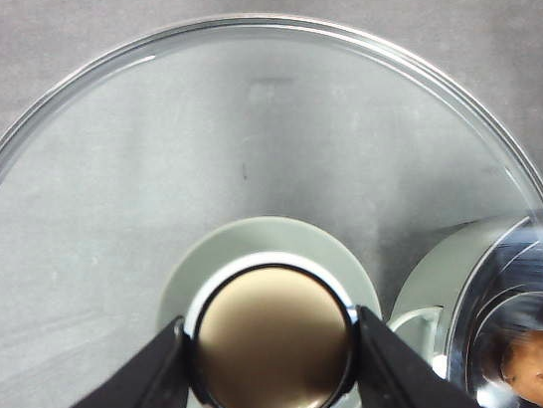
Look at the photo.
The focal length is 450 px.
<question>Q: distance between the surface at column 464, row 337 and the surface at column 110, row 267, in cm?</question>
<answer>Roughly 29.8 centimeters in a straight line.</answer>
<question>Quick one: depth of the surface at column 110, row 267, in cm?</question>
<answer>Roughly 41.0 centimeters from the viewpoint.</answer>
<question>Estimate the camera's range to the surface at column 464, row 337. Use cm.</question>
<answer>I'd estimate 26.9 centimeters.</answer>
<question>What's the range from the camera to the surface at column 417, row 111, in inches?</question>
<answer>Around 17.7 inches.</answer>
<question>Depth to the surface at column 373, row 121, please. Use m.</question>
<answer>Somewhere near 0.446 meters.</answer>
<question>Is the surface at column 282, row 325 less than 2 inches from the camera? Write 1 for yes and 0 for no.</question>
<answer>0</answer>
